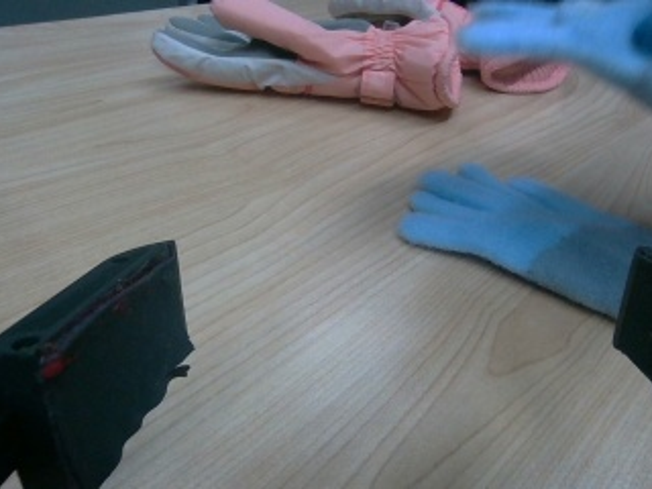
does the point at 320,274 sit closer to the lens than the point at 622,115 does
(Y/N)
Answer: Y
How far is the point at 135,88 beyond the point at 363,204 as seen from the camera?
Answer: around 10 centimetres
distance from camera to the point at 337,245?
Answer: around 19 centimetres
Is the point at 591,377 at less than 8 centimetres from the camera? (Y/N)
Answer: N
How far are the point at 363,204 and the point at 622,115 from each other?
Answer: around 24 centimetres
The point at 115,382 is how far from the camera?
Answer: around 7 centimetres
